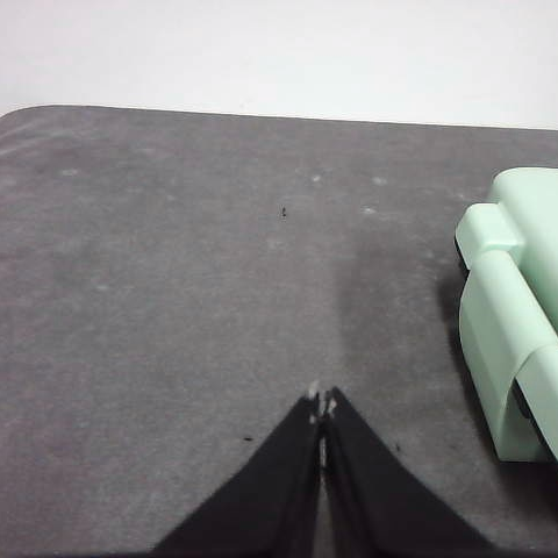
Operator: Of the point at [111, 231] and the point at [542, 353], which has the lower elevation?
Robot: point at [111, 231]
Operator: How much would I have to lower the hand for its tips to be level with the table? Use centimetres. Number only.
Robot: 11.4
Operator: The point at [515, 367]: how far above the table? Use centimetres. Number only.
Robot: 6.3
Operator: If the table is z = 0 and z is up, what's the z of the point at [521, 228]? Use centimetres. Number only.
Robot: 8.0
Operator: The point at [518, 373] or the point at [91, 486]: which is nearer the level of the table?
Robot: point at [91, 486]
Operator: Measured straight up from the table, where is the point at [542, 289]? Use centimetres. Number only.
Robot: 7.2
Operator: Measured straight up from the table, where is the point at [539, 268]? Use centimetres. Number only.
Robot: 7.6
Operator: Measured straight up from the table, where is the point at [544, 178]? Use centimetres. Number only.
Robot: 8.6
